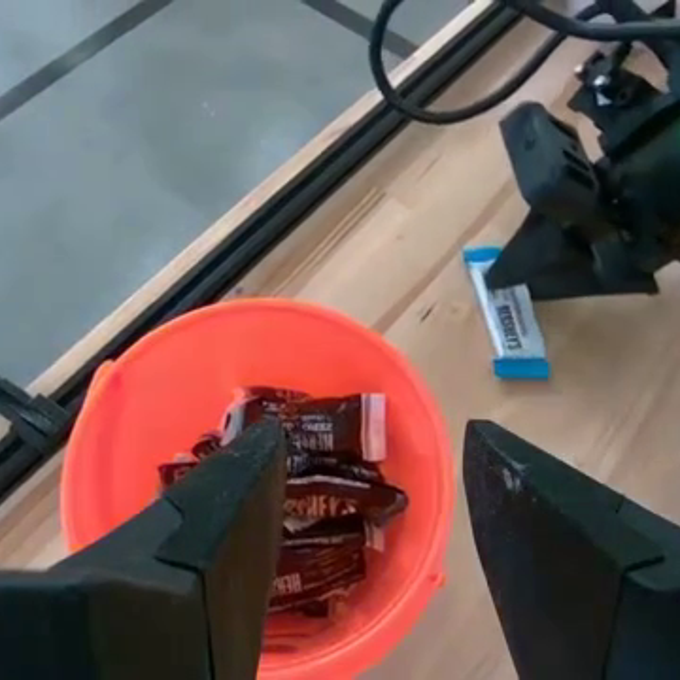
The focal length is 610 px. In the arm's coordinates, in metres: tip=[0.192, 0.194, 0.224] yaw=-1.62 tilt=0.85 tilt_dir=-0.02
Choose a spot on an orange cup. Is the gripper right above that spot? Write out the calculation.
Orange cup: pixel (280, 342)
Spot straight below the gripper: (366, 590)
Gap right in the picture: about -0.036 m
Gap up in the picture: about 0.097 m
Picture right, in the arm's axes = (cos(yaw), sin(yaw)) = (cos(-1.62), sin(-1.62)) = (-0.049, -0.999)
Picture up, in the arm's axes = (-sin(yaw), cos(yaw)) = (0.999, -0.049)
Move = gap right * picture right + gap up * picture up = -0.036 * (-0.049, -0.999) + 0.097 * (0.999, -0.049) = (0.099, 0.031) m
New position = tip + move = (0.192, 0.194) + (0.099, 0.031) = (0.291, 0.225) m
Distance to move = sqrt(0.099^2 + 0.031^2) = 0.104 m
Lined up (within 0.02 m)? 0.104 >= 0.02, so no
